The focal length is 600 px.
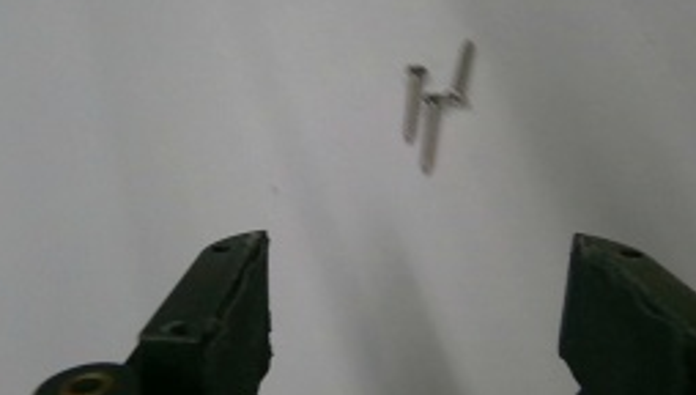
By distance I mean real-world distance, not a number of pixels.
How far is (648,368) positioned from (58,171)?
17.7cm

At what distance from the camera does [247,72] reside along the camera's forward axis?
19.8cm

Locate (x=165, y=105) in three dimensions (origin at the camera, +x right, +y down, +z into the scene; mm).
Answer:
(-59, -30, 196)

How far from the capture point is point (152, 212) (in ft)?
0.593

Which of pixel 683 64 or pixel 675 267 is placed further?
pixel 683 64

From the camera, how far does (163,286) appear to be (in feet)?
0.559

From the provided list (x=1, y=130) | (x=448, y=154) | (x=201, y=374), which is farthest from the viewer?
(x=1, y=130)

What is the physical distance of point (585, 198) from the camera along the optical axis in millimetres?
166

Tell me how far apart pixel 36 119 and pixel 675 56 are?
20.4 cm

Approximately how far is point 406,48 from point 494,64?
0.028 metres

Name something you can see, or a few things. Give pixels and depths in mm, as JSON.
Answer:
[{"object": "screws", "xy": [434, 102], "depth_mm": 185}]

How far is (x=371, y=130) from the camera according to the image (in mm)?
184

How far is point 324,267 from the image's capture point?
168mm

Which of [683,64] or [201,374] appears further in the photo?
[683,64]

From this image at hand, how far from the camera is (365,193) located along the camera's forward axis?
0.175m

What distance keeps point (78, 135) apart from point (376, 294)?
111 mm

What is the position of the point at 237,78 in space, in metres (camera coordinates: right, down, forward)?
(-0.036, -0.039, 0.198)

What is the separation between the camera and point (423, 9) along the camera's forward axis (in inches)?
7.89
